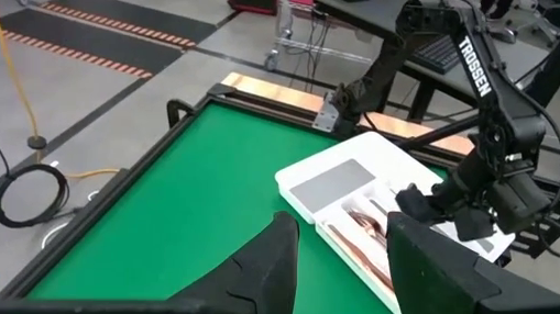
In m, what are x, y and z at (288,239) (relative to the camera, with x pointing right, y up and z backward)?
(0.002, -0.020, -0.085)

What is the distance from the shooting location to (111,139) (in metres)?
2.098

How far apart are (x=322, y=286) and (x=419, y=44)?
45.5 cm

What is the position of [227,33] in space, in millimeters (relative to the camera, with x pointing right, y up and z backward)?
(-472, 1123, -3328)

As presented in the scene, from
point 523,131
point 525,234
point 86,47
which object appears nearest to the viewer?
point 523,131

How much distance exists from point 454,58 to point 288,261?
1.265 m

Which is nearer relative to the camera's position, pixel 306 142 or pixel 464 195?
pixel 464 195

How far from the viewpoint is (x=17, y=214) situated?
1.625 meters

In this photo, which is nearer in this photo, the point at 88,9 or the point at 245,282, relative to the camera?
the point at 245,282

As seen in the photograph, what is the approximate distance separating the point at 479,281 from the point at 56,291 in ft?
2.168

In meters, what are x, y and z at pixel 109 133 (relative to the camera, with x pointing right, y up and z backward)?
(-0.983, 0.134, -2.147)

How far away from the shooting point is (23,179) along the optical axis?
1774mm

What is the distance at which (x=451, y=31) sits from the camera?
52.6 centimetres

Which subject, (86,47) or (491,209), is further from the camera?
(86,47)

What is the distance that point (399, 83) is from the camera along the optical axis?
103.85 inches

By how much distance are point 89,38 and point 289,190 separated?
9.483 feet

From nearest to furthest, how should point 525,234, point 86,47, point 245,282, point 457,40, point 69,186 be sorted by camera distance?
point 245,282 < point 457,40 < point 525,234 < point 69,186 < point 86,47

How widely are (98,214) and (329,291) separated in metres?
0.440

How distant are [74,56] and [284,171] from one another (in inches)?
103.81

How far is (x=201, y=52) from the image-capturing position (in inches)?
118.47

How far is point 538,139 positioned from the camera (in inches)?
17.92

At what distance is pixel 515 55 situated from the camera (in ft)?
4.147

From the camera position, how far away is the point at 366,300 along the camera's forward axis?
588mm
